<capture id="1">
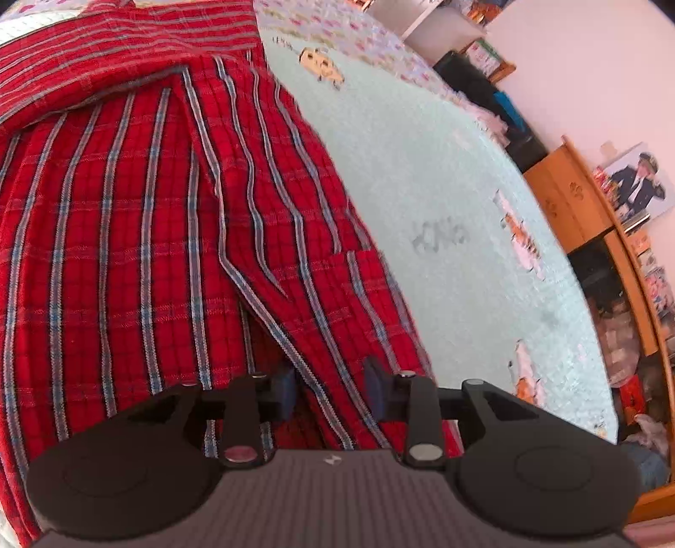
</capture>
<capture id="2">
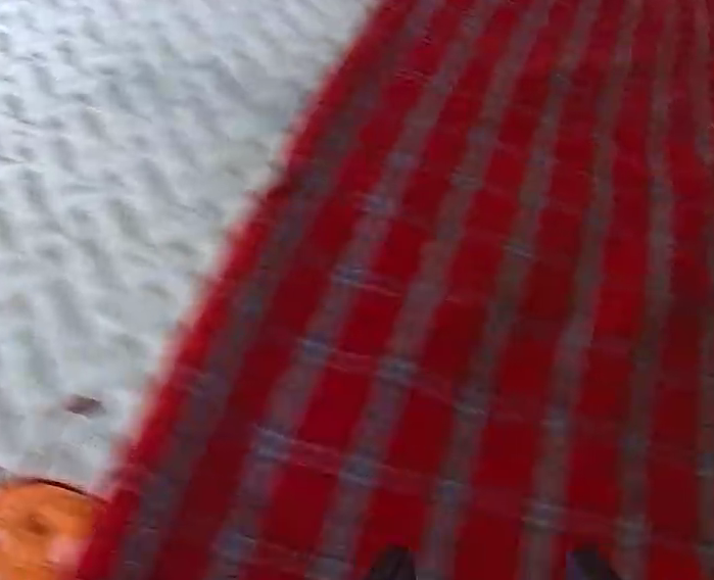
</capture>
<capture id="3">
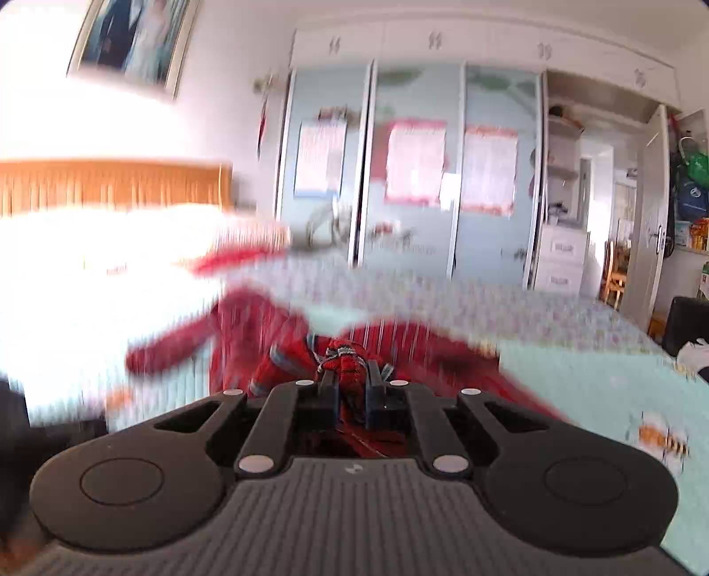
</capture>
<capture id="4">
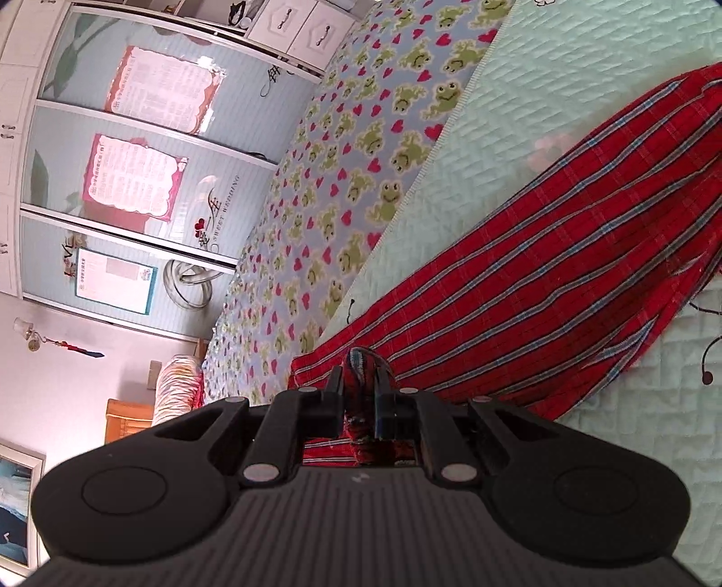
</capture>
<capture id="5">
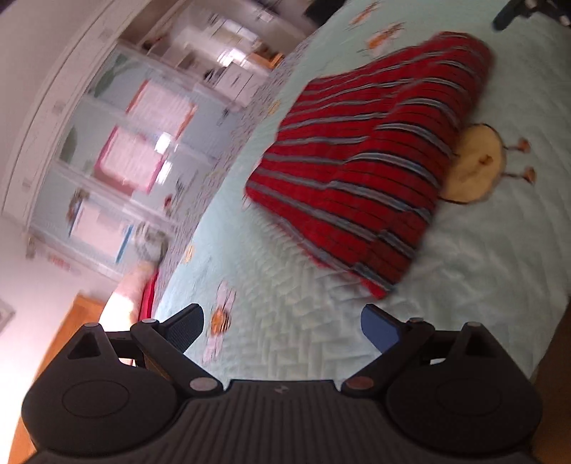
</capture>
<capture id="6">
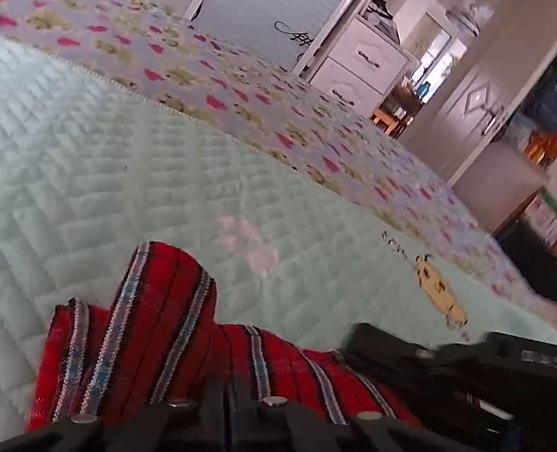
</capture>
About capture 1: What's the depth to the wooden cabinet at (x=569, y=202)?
approximately 104.5 cm
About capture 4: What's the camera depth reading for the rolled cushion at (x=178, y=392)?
approximately 124.5 cm
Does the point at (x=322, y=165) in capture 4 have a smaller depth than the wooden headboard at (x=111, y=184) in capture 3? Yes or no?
yes
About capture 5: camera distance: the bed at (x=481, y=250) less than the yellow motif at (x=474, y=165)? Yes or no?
yes
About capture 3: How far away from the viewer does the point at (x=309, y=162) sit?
approximately 236.3 cm
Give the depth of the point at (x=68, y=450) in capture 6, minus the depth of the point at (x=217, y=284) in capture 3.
-97.8 cm
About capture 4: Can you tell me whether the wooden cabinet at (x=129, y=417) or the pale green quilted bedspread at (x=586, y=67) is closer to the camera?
the pale green quilted bedspread
